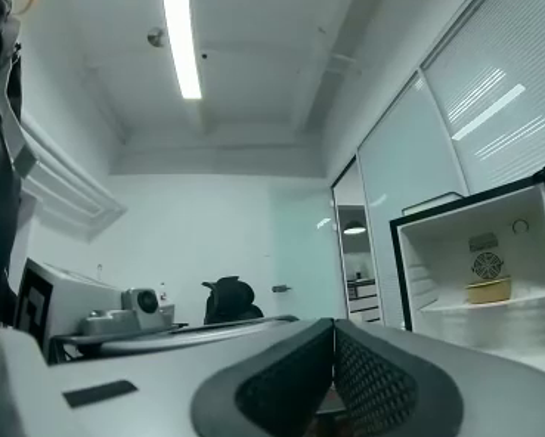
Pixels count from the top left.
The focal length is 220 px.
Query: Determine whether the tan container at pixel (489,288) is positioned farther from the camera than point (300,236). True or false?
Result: false
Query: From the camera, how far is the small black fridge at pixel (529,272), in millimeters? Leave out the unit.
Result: 336
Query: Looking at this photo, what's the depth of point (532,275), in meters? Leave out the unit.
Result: 0.328
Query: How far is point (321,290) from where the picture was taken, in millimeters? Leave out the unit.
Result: 2622
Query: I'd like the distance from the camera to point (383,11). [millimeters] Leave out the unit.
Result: 1457
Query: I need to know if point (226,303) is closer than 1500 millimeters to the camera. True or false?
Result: true
